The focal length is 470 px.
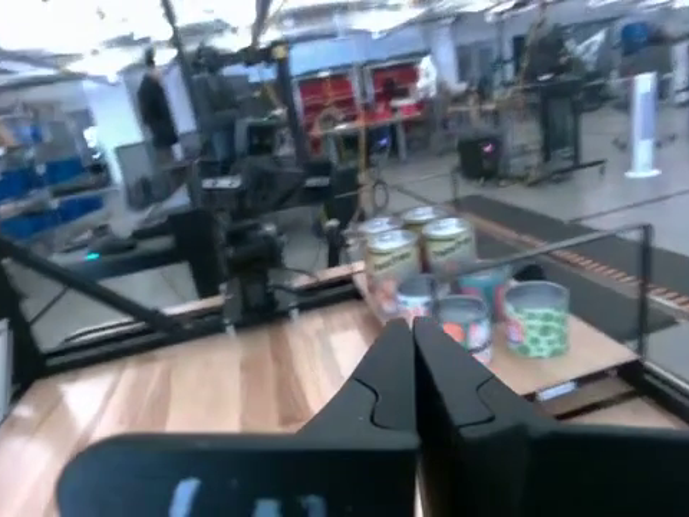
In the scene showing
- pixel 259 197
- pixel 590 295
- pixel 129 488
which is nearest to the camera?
pixel 129 488

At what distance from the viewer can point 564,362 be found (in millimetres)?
453

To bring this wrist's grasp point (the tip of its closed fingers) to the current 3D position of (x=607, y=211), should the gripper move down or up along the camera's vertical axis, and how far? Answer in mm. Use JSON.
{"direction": "up", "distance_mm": 384}

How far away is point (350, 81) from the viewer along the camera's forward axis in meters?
4.521

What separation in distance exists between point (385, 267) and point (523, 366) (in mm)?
208

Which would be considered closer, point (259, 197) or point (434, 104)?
point (259, 197)

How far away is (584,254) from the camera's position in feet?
9.577

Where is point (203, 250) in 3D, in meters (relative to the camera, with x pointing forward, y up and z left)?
(1.173, 0.019, 0.351)

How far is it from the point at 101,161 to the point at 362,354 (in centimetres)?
425.3

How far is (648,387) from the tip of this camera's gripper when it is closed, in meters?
0.451

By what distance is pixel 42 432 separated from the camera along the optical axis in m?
0.589

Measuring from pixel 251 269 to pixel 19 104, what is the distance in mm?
4294

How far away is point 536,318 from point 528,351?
39 mm

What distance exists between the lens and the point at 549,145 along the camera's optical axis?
4669mm

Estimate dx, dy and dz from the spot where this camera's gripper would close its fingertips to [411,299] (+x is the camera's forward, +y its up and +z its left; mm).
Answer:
(422, -27, -63)

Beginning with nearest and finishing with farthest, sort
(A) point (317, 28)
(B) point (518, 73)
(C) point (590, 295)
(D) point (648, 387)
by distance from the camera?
(D) point (648, 387)
(C) point (590, 295)
(A) point (317, 28)
(B) point (518, 73)

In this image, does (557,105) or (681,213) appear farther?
(557,105)

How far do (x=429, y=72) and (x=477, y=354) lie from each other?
462.6cm

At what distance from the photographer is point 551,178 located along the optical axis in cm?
477.0

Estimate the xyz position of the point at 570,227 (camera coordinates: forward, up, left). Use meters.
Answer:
(3.358, 0.225, -1.656)

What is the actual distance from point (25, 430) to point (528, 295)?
64.1cm

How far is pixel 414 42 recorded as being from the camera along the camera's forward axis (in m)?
4.519

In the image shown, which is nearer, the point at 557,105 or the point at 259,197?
the point at 259,197

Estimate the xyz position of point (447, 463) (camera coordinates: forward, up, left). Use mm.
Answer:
(70, -31, -16)

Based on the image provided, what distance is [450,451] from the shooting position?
69 mm

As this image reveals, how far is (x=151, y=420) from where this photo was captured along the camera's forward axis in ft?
1.883

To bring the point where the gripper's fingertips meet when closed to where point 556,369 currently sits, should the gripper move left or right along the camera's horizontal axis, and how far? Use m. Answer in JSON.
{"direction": "right", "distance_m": 0.192}
